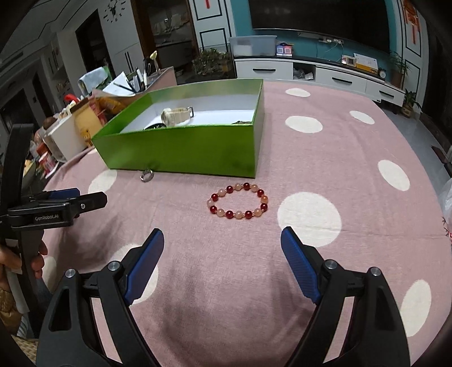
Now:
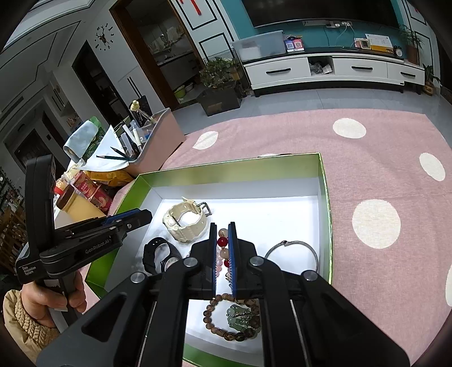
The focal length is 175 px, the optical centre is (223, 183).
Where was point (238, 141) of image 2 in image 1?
hidden
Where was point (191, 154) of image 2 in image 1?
hidden
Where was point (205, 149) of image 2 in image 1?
hidden
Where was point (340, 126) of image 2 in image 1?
[291, 90]
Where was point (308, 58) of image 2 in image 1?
[294, 63]
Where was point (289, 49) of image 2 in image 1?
[278, 53]
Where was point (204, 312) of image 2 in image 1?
hidden
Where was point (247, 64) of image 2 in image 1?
[237, 59]
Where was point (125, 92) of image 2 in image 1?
[119, 65]
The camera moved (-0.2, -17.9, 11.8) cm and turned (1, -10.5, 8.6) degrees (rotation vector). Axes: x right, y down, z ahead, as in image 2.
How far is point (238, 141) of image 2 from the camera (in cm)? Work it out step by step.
In image 1: hidden, so can't triangulate
Estimated depth ≈ 35.9 cm
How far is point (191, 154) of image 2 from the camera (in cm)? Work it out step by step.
In image 1: hidden, so can't triangulate
Estimated depth ≈ 39.2 cm
